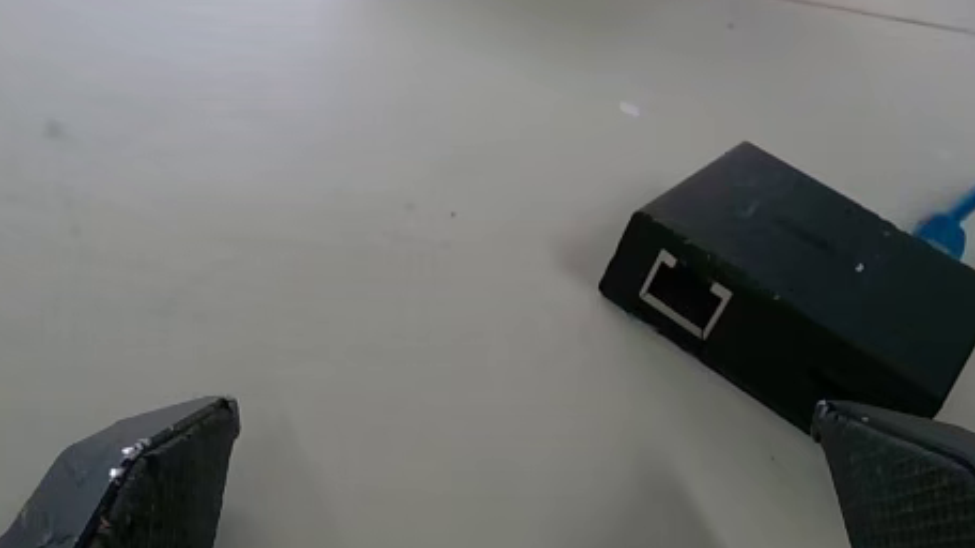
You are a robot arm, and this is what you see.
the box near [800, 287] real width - 5.6 cm.
